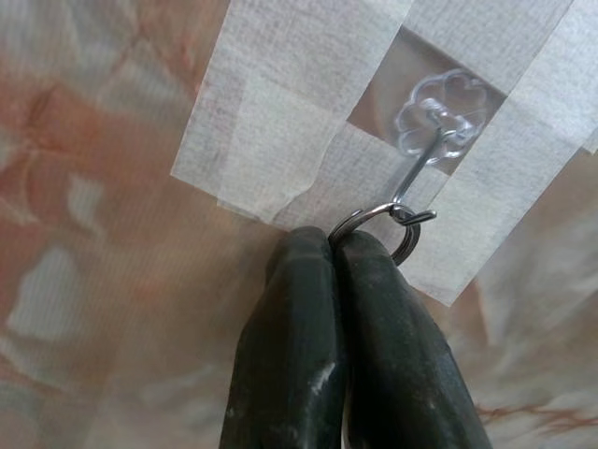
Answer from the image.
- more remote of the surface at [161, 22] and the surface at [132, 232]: surface at [132, 232]
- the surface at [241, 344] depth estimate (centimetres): 6.9
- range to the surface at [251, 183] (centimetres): 9.5
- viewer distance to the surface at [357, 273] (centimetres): 9.0
